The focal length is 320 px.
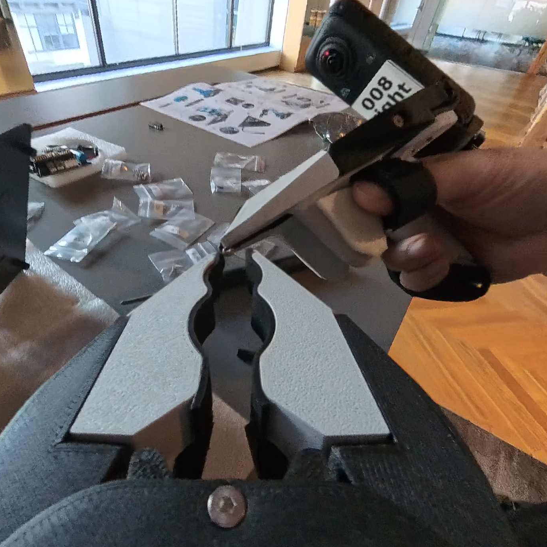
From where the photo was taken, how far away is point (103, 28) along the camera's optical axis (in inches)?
132.36

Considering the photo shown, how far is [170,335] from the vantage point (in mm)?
85

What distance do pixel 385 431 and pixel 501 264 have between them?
0.169 metres

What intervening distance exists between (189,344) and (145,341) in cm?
1.2

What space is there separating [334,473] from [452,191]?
0.155m

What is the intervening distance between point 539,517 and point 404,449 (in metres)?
0.198

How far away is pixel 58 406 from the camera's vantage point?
6.4 centimetres

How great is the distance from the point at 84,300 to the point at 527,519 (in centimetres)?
31.8

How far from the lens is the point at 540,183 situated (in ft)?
0.561

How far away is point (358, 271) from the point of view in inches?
12.89

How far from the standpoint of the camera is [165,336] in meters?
0.084

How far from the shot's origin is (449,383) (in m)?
1.492

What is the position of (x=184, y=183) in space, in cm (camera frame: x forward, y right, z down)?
(40.7, -11.8, -11.5)

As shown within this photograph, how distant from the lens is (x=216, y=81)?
823mm

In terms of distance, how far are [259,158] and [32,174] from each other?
0.307 meters

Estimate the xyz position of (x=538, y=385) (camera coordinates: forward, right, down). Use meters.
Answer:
(1.584, 1.176, 0.515)

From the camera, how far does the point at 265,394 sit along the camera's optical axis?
0.234 ft

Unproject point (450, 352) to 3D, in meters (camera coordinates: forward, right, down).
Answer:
(1.634, 0.830, 0.387)
